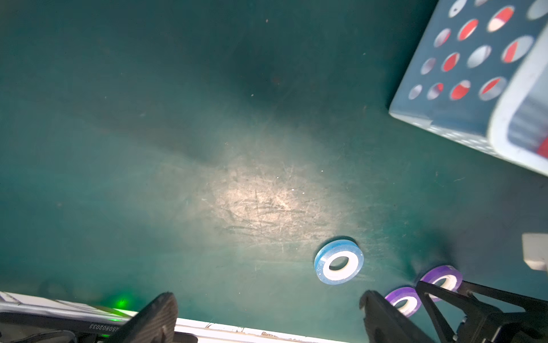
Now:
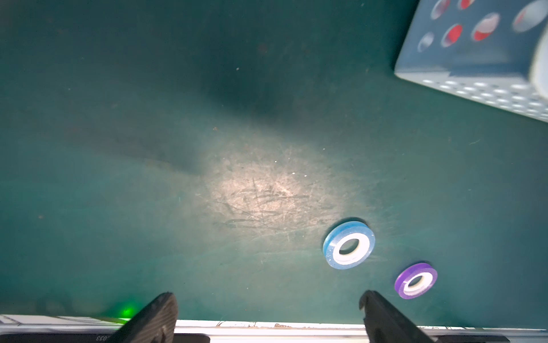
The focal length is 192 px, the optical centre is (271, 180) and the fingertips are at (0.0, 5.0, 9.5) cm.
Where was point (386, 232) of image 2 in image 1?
[375, 254]
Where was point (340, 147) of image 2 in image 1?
[337, 170]
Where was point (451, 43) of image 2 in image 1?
[434, 97]
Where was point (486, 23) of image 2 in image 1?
[461, 87]
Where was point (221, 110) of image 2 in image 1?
[234, 127]
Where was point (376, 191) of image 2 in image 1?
[367, 214]
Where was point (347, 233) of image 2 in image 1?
[338, 250]
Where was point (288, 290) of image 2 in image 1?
[278, 299]
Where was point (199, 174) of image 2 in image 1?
[208, 181]
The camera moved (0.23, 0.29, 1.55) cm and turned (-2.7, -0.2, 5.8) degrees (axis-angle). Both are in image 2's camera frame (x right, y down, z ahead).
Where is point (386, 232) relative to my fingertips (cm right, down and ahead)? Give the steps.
Same point in image 1: (375, 254)
Lens distortion: small
With the camera's turn undone = (375, 254) rotated by (2.7, 0.2, -5.8) degrees = (381, 233)
Parallax in x = 381 - 386 = -5 px, too small to triangulate
Depth by eye ≈ 20.9 cm
Right of the camera ≈ 12.6 cm
Down from the camera ≈ 5.3 cm
From the fingertips = (right, down, depth) - fingertips = (12.6, 5.3, 20.9) - (0.0, 5.0, 9.5) = (12.6, 0.3, 11.4) cm
If I closed now, would that point be between the fingertips? no
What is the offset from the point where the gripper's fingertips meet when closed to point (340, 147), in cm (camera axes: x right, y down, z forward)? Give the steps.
Same point in image 1: (337, 170)
Lens distortion: small
With the camera's turn undone = (337, 170) rotated by (2.7, 0.2, -5.8) degrees = (336, 154)
Parallax in y = 154 - 147 = 7 px, too small to triangulate
Depth by eye ≈ 15.4 cm
Right of the camera ≈ 5.6 cm
Down from the camera ≈ -2.5 cm
From the fingertips = (right, down, depth) - fingertips = (5.6, -2.5, 15.4) - (0.0, 5.0, 9.5) = (5.6, -7.5, 5.9) cm
If I closed now, would that point be between the fingertips? no
